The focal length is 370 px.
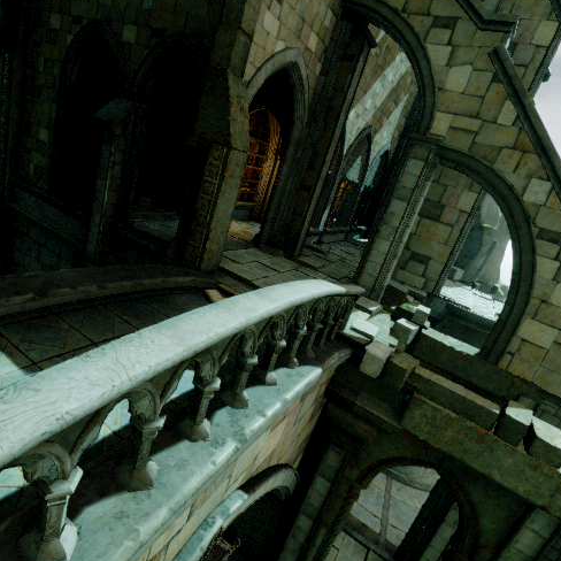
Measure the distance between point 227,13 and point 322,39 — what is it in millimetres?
3798

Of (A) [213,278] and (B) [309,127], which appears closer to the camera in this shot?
(A) [213,278]

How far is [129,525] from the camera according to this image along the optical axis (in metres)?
2.51

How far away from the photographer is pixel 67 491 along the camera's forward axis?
204 cm

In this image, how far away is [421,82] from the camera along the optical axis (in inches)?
394

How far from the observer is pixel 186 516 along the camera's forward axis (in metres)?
3.59

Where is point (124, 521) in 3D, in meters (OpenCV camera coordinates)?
(-1.10, 1.69, 2.52)

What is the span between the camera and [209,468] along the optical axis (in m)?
3.14

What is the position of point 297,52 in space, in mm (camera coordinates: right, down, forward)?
(409, -5942, 9580)

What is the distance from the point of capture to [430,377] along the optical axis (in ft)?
23.2

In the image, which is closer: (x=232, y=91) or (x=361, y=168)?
(x=232, y=91)

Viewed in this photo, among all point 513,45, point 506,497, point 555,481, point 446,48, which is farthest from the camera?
point 513,45

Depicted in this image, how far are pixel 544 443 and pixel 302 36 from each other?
10.3 m

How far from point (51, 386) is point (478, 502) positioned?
785cm

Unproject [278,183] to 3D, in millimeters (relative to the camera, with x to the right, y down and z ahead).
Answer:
(-87, -3180, 12016)

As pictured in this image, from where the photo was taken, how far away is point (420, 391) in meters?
7.10

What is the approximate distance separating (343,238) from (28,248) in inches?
567

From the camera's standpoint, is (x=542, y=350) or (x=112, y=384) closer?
(x=112, y=384)

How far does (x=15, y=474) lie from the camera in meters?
2.89

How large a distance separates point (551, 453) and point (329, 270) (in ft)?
24.7

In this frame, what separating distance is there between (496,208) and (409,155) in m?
12.5

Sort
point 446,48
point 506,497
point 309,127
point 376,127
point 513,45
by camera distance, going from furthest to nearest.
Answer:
point 376,127 → point 513,45 → point 309,127 → point 446,48 → point 506,497

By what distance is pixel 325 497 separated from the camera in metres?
8.36
